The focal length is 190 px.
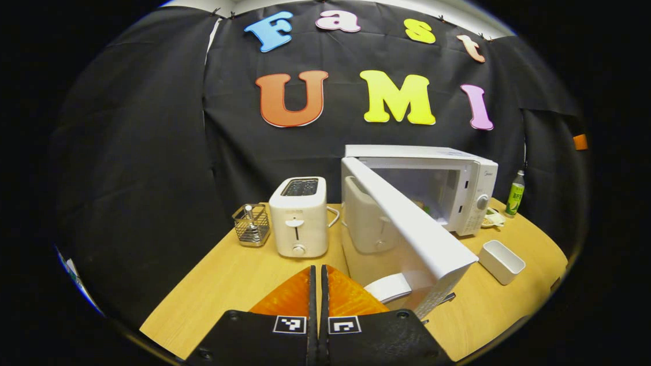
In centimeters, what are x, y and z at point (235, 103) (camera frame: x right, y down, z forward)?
(-37.6, -38.6, 64.9)

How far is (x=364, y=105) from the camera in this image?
0.712 m

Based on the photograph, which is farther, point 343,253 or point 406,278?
point 343,253

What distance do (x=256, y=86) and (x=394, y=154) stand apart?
2.149ft

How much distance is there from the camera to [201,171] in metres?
0.627

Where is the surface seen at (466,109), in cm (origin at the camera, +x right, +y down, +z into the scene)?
(70.9, -42.6, 65.6)

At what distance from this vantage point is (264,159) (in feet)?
2.380

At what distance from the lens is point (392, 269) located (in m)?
0.131

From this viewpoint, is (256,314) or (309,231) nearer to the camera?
(256,314)

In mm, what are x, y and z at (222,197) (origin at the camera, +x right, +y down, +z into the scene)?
(-457, 68, 728)

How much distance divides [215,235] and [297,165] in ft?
1.710

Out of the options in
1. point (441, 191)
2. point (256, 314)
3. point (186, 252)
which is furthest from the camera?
point (186, 252)

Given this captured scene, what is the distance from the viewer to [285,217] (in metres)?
0.355

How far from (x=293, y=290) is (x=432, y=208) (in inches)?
20.68

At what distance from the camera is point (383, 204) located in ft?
0.517

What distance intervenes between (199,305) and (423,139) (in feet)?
3.240

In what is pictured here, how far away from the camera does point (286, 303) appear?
8.3cm

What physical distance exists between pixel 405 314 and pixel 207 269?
1.437 ft

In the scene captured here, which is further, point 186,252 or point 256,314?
point 186,252

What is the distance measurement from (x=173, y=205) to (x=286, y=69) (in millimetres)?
786

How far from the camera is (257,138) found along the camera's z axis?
70.1 cm

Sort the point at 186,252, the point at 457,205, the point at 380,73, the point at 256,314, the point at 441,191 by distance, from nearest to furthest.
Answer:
the point at 256,314 < the point at 457,205 < the point at 441,191 < the point at 186,252 < the point at 380,73

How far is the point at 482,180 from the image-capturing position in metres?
0.324
